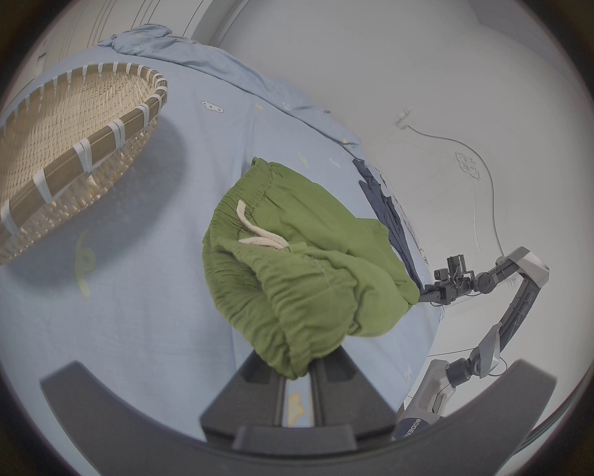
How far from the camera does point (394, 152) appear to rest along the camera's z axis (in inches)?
40.30

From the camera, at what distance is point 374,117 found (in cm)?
123.7

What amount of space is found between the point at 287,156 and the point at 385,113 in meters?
1.517

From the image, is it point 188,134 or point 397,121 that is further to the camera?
point 397,121

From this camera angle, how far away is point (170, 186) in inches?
5.41

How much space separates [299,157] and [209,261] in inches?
13.23

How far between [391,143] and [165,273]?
4.889 feet

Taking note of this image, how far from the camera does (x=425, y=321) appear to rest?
41.4 cm

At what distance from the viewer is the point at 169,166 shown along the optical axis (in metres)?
0.145

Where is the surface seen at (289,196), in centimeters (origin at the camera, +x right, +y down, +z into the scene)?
(-0.9, -4.5, 17.5)

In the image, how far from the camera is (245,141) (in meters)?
0.258

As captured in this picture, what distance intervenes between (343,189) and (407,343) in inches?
17.16

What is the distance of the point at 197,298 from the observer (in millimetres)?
114

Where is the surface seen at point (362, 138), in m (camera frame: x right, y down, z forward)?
(0.632, -0.954, 1.337)

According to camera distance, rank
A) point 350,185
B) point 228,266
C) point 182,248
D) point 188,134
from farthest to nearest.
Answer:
point 350,185
point 188,134
point 182,248
point 228,266

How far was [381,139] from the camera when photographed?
1.119m

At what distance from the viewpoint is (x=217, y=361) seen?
0.325 feet

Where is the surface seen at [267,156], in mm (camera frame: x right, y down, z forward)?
(-56, -150, 276)

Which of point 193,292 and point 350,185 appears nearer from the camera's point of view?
point 193,292

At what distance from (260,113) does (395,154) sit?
43.35 inches

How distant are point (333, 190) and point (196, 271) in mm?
350

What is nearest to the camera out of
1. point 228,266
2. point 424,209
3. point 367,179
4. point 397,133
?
point 228,266

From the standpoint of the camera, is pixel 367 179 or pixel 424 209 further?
pixel 424 209
